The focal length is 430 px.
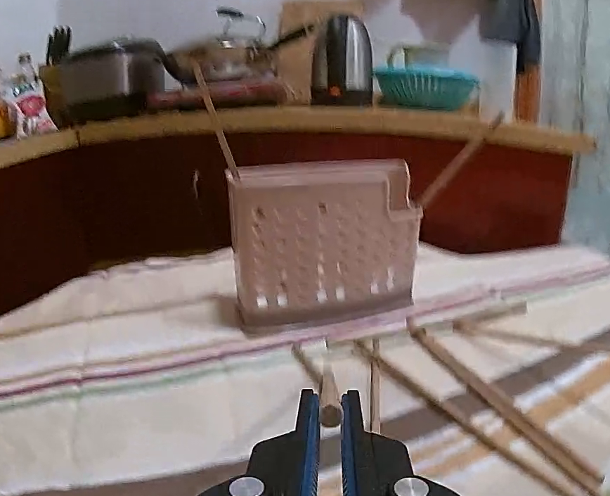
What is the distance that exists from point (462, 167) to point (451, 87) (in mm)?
336

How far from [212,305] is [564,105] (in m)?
1.530

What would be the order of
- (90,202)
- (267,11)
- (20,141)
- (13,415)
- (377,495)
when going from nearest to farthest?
(377,495), (13,415), (20,141), (90,202), (267,11)

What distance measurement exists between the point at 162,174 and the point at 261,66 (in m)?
0.398

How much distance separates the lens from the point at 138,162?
35.85 inches

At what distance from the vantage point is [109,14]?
1353mm

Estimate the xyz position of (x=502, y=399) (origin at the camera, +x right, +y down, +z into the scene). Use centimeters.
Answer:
(15.5, 11.6, 30.0)

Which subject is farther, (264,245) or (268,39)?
(268,39)

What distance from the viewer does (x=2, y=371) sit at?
33.2 centimetres

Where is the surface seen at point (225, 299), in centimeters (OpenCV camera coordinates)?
(-8.8, 5.6, 47.5)

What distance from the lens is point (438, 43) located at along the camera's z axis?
3.957 ft

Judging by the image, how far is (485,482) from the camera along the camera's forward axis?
227 mm

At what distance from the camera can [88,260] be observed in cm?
99.1

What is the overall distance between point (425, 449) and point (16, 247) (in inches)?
32.67

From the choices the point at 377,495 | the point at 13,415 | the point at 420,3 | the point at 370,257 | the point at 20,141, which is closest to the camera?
the point at 377,495

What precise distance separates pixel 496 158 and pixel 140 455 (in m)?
0.766

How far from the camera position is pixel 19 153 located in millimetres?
723

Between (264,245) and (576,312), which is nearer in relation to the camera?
(264,245)

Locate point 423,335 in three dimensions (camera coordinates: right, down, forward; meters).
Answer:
(0.111, 0.081, 0.389)

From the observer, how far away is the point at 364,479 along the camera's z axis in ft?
0.240

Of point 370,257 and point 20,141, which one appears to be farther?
point 20,141

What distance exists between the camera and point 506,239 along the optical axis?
0.817m

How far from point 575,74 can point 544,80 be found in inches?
5.63
